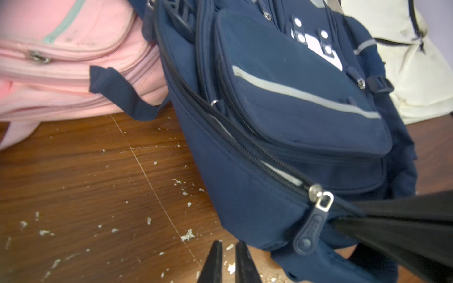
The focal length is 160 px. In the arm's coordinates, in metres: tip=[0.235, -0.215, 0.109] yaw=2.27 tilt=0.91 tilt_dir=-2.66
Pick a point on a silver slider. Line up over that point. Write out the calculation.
Silver slider: at (316, 191)
Where the gripper would land: (204, 226)
Error right in the image ≈ 0.057 m
Error up in the image ≈ 0.023 m
Image right, in the arm's axes = (cos(yaw), sin(yaw)) = (cos(2.27), sin(2.27)) = (-0.644, 0.765)
Image up, in the arm's axes = (-sin(yaw), cos(yaw)) = (-0.765, -0.644)
Move = error right × image right + error up × image up = 0.057 × (-0.644, 0.765) + 0.023 × (-0.765, -0.644) = (-0.054, 0.029) m
New position = tip + move = (0.235, -0.215) + (-0.054, 0.029) = (0.181, -0.186) m
Distance to move = √((-0.054)² + 0.029²) = 0.061 m
Lined up before the move (within 0.02 m)? 0.061 ≥ 0.02, so no
